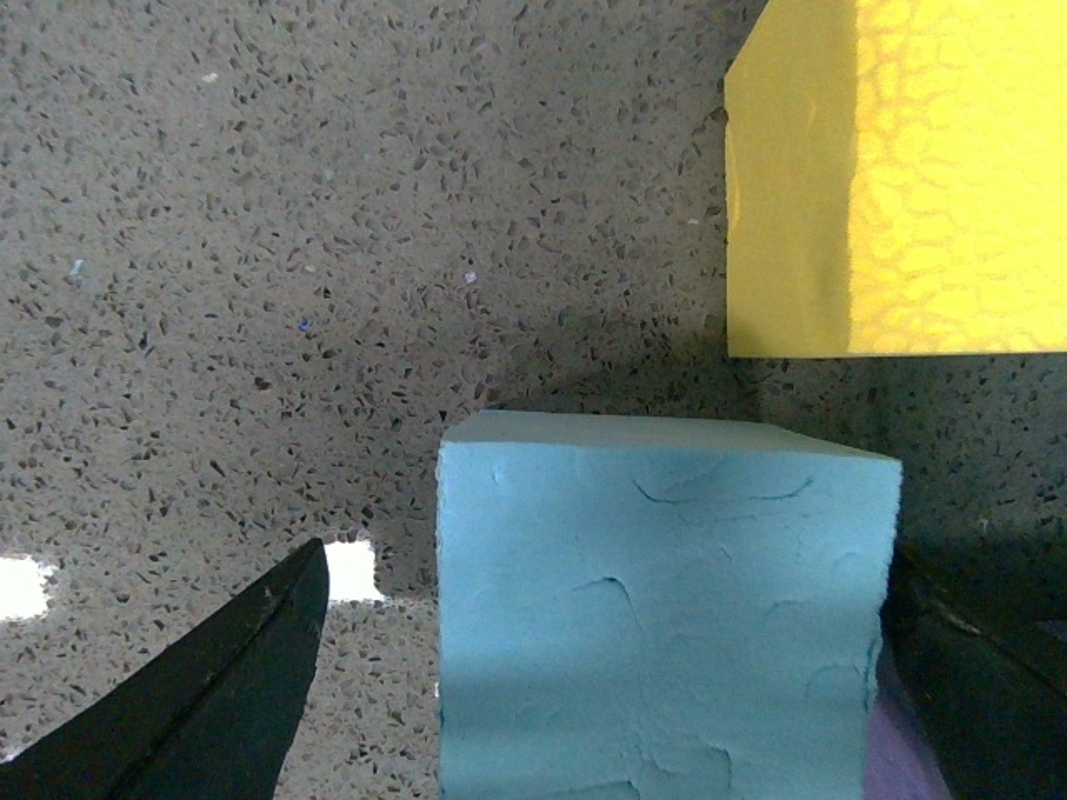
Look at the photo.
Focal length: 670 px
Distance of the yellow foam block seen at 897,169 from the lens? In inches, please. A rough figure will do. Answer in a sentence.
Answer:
The yellow foam block seen at 897,169 sits 3 inches from the camera.
